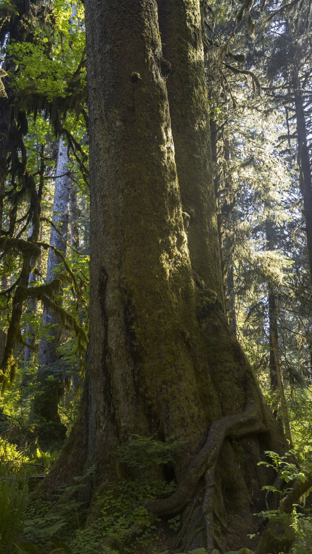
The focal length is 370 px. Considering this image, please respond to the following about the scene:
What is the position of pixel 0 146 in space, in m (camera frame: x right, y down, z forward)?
(-3.19, -2.68, 7.59)

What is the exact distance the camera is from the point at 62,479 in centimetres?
380

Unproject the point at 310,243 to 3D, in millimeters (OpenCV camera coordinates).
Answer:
(5256, -1130, 12578)

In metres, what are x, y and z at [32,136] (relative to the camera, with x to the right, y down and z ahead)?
(-4.62, -5.22, 13.79)

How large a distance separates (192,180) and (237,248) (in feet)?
22.0

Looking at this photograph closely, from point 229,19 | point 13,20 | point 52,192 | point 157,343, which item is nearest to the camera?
point 157,343

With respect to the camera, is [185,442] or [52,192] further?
[52,192]

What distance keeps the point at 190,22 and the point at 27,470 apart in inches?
267

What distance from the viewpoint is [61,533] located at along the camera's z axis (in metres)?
3.09

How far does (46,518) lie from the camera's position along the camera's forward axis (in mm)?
3039

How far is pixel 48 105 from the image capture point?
8.06m

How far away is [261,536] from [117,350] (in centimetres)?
200

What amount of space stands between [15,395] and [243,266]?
28.8 ft

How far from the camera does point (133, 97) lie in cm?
423

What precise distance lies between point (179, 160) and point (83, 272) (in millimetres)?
5906

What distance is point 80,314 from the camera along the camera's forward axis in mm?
15094

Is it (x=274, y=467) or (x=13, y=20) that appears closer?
(x=274, y=467)

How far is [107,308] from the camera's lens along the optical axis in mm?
3906

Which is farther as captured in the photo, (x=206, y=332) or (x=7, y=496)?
(x=206, y=332)

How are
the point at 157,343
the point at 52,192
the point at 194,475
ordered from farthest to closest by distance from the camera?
the point at 52,192, the point at 157,343, the point at 194,475

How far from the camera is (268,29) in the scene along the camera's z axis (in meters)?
12.9

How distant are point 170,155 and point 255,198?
8.99 meters

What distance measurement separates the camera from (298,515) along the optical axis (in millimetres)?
2584
